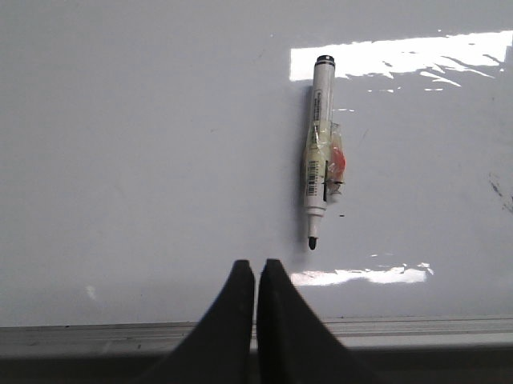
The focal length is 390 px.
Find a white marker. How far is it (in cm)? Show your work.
Pixel: (318, 152)
Endpoints: (313, 248), (322, 56)
Size in pixels = √((322 − 313)² + (248 − 56)²) = 192 px
True size ≈ 13.5 cm
Distance from the camera = focal length × true size / size in pixels = 390 × 13.5 / 192 = 27.4 cm
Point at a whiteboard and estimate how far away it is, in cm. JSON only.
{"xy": [144, 161], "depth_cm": 28.2}
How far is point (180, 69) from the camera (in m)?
0.304
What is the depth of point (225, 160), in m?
0.284
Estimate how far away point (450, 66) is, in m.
0.306
